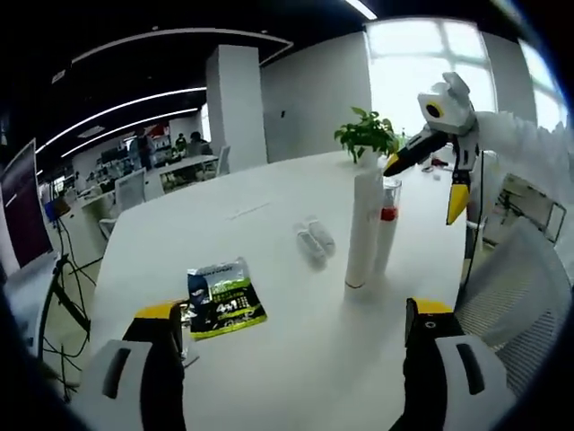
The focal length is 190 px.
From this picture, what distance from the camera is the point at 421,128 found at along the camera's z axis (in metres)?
1.813

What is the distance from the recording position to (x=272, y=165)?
1.221 m

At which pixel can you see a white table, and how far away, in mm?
(161, 233), 493 mm

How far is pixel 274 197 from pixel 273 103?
3758 mm

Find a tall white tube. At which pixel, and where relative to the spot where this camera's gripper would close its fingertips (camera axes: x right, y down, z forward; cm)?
(360, 229), offset (8.0, -3.5, 7.8)

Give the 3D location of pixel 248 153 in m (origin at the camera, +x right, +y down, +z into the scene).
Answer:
(-0.722, -1.048, 3.065)

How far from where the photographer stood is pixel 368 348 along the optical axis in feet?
0.596

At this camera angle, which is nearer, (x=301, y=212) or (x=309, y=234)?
(x=309, y=234)

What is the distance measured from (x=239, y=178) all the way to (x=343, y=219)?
69.6cm

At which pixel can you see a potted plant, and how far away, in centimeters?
(367, 136), 92.4 centimeters

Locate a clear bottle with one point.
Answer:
(387, 236)

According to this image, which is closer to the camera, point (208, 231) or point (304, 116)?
point (208, 231)

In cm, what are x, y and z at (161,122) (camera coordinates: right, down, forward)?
(-413.3, -297.1, 449.8)

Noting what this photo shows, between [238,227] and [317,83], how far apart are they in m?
3.223

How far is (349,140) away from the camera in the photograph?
40.65 inches

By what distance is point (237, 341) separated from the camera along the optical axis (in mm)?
207

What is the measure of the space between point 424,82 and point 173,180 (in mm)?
4029

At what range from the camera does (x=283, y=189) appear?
2.480 ft

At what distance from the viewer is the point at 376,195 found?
0.642ft

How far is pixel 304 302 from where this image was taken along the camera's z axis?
0.267 metres

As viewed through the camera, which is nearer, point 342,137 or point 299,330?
point 299,330
